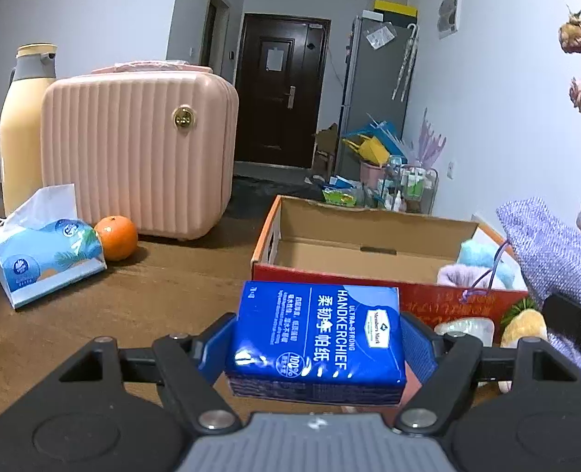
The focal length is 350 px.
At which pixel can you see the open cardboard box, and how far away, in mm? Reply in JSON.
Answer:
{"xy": [367, 225], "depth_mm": 515}

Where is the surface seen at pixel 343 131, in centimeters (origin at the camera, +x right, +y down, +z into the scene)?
(45.2, -91.0, 288.0)

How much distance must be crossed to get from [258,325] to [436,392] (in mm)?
85

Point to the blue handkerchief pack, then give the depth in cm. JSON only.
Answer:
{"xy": [315, 337], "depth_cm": 13.3}

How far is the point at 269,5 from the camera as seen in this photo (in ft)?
12.851

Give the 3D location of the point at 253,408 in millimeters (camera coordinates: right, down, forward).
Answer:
(-29, 127, 231)

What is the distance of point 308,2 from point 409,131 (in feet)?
8.831

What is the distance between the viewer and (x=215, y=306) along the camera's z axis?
0.355 metres

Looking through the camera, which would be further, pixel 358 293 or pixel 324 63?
pixel 324 63

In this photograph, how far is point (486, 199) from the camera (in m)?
1.338

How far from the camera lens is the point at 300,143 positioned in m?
4.679

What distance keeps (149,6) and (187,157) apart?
260.6 cm

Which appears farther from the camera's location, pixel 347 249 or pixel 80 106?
pixel 347 249

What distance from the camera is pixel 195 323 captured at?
1.062 feet

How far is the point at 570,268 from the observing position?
0.445 feet

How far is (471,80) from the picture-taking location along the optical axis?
1502 mm

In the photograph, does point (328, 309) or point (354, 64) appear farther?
point (354, 64)

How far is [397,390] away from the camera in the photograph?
0.118 m

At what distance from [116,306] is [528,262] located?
0.364m
